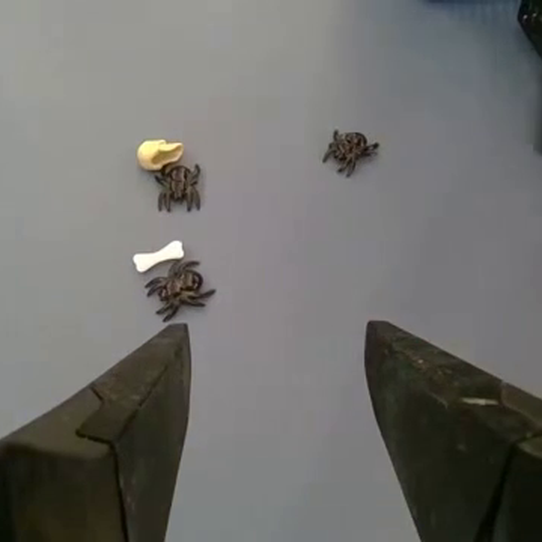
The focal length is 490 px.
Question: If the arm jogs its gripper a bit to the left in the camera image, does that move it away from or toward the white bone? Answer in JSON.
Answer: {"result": "toward"}

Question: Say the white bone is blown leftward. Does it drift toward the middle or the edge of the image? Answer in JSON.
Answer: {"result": "the edge"}

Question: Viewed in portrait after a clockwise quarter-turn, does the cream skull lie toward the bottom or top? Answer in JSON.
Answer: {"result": "top"}

